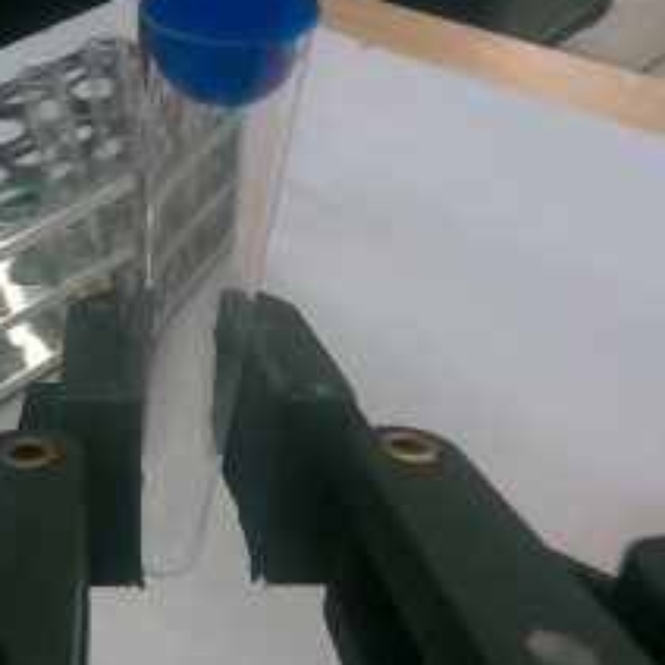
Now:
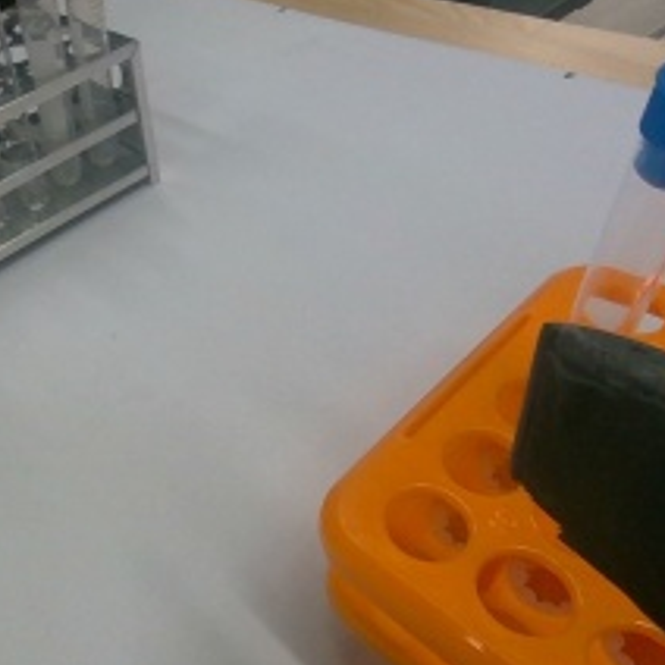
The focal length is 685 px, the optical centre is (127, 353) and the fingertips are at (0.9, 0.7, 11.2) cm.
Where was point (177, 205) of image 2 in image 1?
[287, 278]
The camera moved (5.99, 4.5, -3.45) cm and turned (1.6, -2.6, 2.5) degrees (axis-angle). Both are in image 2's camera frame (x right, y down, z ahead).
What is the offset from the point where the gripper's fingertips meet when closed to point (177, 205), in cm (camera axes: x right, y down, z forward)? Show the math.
Same point in image 1: (287, 278)
Lens distortion: small
Corrected for the turn = (287, 278) rotated by (-1.6, 2.6, -2.5) degrees = (317, 289)
Shift in x = 317 − 177 = 140 px
Pixels from centre = 317 − 127 = 190 px
Depth = (focal length × move right − pixels from centre × move ahead) / shift = (685 × 5.99 − 190 × (-3.45)) / 140 = (4103.15 − (-655.5)) / 140 = 4758.65 / 140 = 34.0 cm
Right of the camera = (x − centre x) × depth / focal length = (177 − 127) × 34.0 / 685 = 2.5 cm
Down from the camera = (y − centre y) × depth / focal length = (205 − 353) × 34.0 / 685 = -7.3 cm
From the fingertips = (right, down, depth) − fingertips = (2.5, -7.3, 34.0) − (0.9, 0.7, 11.2) = (1.6, -8.0, 22.8) cm
Between the fingers? no
